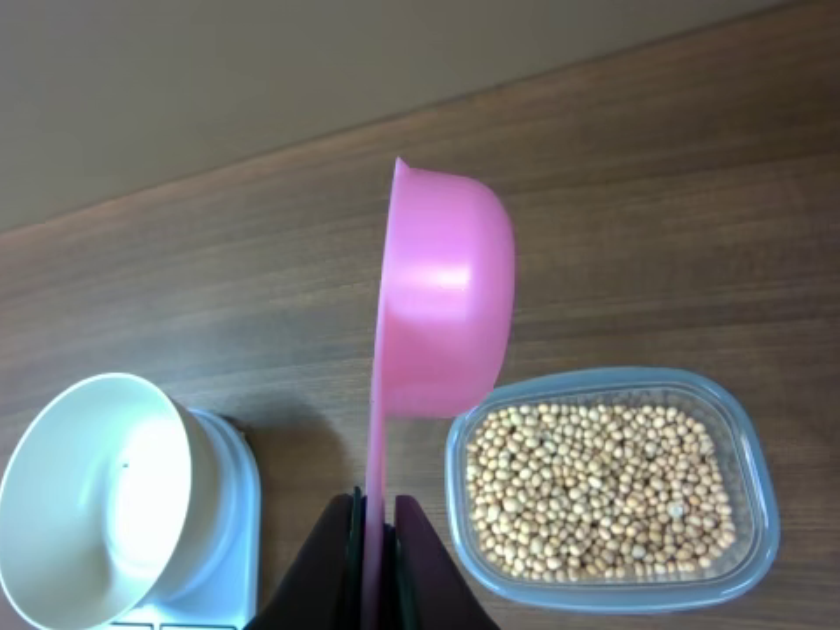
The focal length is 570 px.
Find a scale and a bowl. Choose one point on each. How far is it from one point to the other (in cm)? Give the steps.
Scale: at (212, 604), depth ≈ 40.2 cm
Bowl: at (609, 385), depth ≈ 31.5 cm
Difference across the image ≈ 29.8 cm
Depth difference = 40.2 - 31.5 = 8.7 cm
Total distance = sqrt(difference across the image^2 + depth difference^2) = sqrt(29.8^2 + 8.7^2) = 31.0 cm
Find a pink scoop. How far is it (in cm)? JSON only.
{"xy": [445, 300], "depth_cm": 10.1}
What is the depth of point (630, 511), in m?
0.314
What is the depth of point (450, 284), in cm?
10.1
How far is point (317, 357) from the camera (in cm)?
47.0
